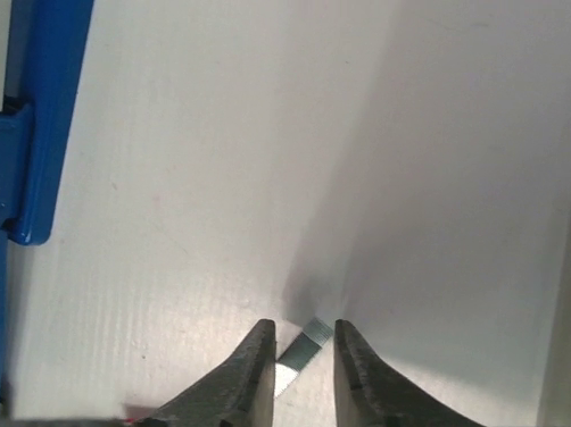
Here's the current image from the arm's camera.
I need the approach-axis distance from the fingertips to the blue stapler seen at (6, 44).
(A) 1 cm (B) 6 cm (C) 2 cm (D) 4 cm
(B) 6 cm
Where's the blue stapler seen at (6, 44) relative to the claw, left or right?
(A) right (B) left
(B) left
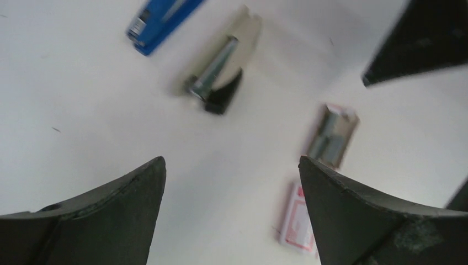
I need the approach-axis distance from the fingertips to the blue stapler seen at (164, 13).
(A) 44 cm (B) 25 cm
(B) 25 cm
Where's the blue stapler seen at (164, 13) relative to the claw, left or right?
(A) right (B) left
(B) left
